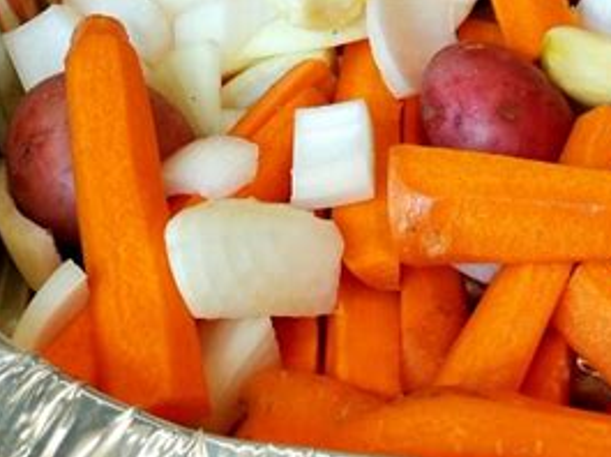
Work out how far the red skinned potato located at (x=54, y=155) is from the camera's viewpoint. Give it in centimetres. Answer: 46.4
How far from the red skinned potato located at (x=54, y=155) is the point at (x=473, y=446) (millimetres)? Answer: 112
